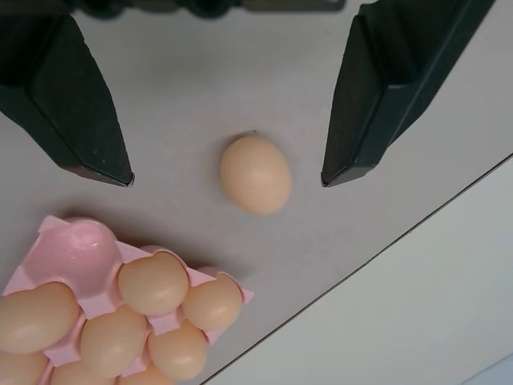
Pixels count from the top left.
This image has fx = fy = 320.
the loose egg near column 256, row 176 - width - 2 inches.
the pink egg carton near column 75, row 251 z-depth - 7 inches.
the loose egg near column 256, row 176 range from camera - 7 inches.
